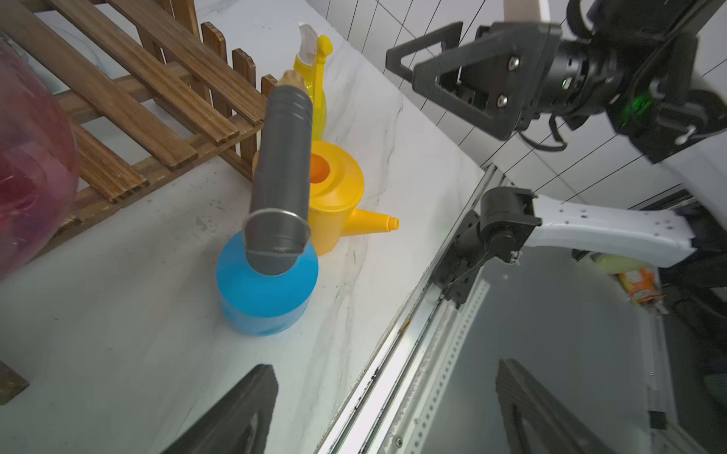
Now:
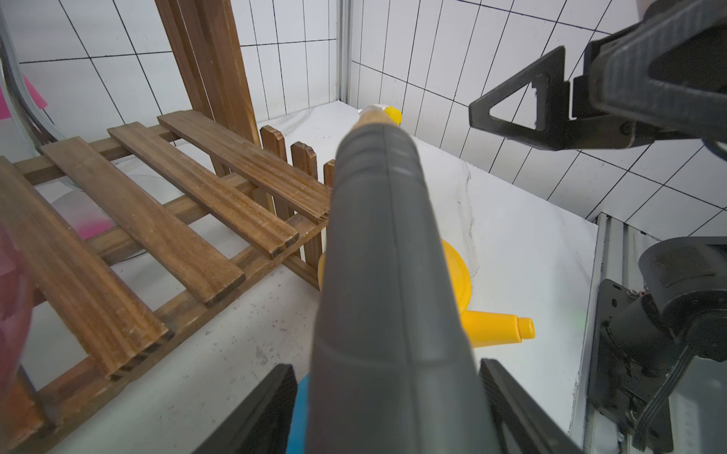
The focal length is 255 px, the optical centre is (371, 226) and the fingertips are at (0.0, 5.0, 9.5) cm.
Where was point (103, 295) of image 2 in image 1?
[86, 148]
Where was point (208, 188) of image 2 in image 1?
[155, 74]
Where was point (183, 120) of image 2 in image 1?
out of view
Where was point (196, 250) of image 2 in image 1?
[155, 127]
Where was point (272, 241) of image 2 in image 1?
[218, 133]
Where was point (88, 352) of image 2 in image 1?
[90, 183]
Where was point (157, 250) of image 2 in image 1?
[121, 122]
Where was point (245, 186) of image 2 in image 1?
[187, 78]
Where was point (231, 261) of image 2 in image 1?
[186, 142]
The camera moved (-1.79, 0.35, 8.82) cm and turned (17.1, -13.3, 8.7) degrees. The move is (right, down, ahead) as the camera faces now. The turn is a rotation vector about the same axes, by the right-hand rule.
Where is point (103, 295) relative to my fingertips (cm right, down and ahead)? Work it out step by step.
In image 1: (86, 148)
Lens distortion: small
Without the rotation = (86, 148) rotated by (-17.1, 13.3, -8.7) degrees = (195, 264)
Parallax in x = 195 - 103 = 92 px
Pixels from centre = 195 - 371 = -176 px
Depth = (focal length × move right - pixels from centre × move ahead) / parallax = (255 × (-1.79) - (-176) × 8.82) / 92 = (-456.45 - (-1552.32)) / 92 = 1095.87 / 92 = 11.9 cm
Right of the camera ≈ -12.6 cm
Down from the camera ≈ 3.0 cm
Offset = (right, down, depth) - fingertips = (-12.6, 3.0, 11.9) - (0.0, 5.0, 9.5) = (-12.6, -2.0, 2.4) cm
If I closed now, would that point be between the fingertips? no
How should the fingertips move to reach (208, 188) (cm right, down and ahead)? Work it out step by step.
In image 1: (155, 74)
Lens distortion: small
Without the rotation = (155, 74) rotated by (-17.1, 13.3, -8.7) degrees = (245, 199)
Parallax in x = 245 - 208 = 37 px
Pixels from centre = 245 - 371 = -126 px
Depth = (focal length × move right - pixels from centre × move ahead) / parallax = (255 × (-1.79) - (-126) × 8.82) / 37 = (-456.45 - (-1111.32)) / 37 = 654.87 / 37 = 17.7 cm
Right of the camera ≈ -11.4 cm
Down from the camera ≈ -2.5 cm
Offset = (right, down, depth) - fingertips = (-11.4, -2.5, 17.7) - (0.0, 5.0, 9.5) = (-11.4, -7.5, 8.2) cm
If I closed now, would that point be between the fingertips? no
